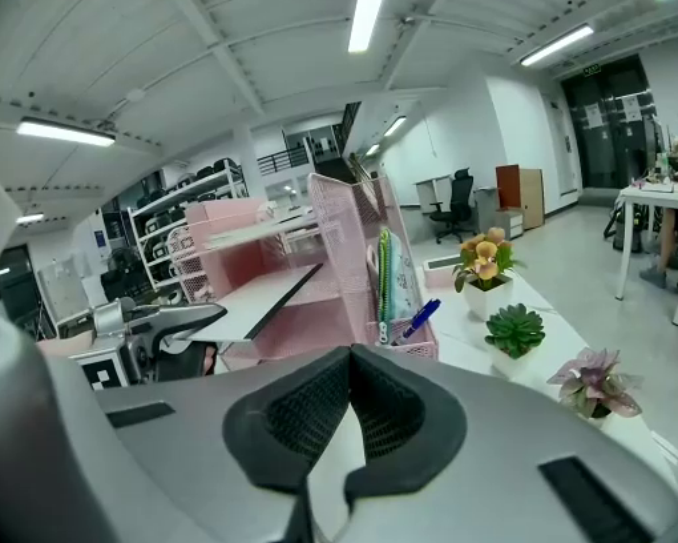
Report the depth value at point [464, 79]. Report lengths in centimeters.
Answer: 191.5 cm
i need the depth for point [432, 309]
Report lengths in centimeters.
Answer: 23.4 cm
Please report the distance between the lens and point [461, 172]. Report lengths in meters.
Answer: 2.551 m
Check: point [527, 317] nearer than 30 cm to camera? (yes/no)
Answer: Yes
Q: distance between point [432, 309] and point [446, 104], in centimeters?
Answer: 415.1 cm
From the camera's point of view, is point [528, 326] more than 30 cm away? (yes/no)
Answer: No
